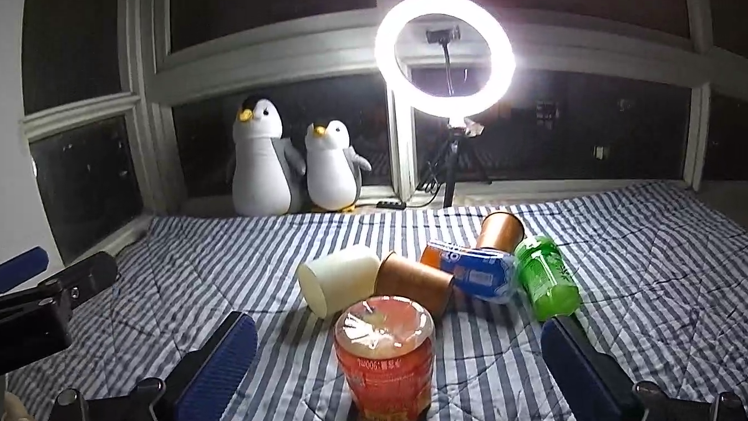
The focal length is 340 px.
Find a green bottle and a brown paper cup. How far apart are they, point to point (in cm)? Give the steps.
Green bottle: at (542, 273), depth ≈ 39.1 cm
Brown paper cup: at (400, 278), depth ≈ 40.8 cm
Gap across the image ≈ 17.3 cm
Depth gap = 40.8 − 39.1 = 1.7 cm
Total distance = √(gap across the image² + depth gap²) = √(17.3² + 1.7²) = 17.4 cm
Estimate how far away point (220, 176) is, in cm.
91.1
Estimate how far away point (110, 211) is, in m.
0.706
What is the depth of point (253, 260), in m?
0.583
